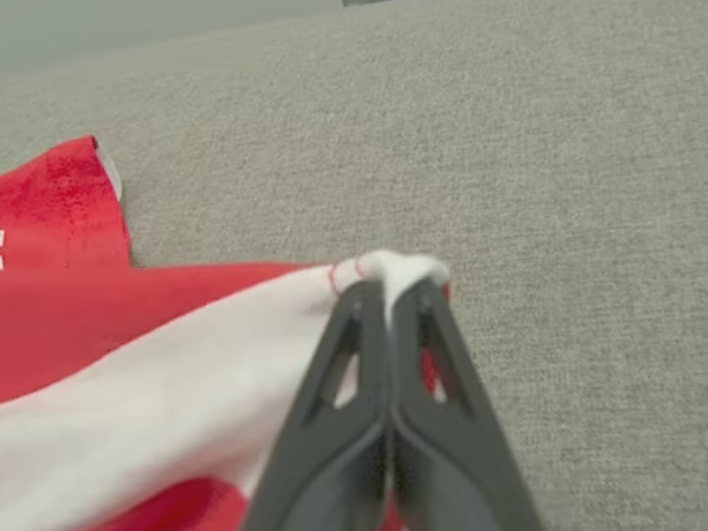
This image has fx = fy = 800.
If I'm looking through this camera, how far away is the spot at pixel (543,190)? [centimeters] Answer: approx. 24.6 cm
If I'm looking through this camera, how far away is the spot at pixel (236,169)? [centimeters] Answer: approx. 30.2 cm
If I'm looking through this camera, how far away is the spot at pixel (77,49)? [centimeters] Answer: approx. 82.0 cm
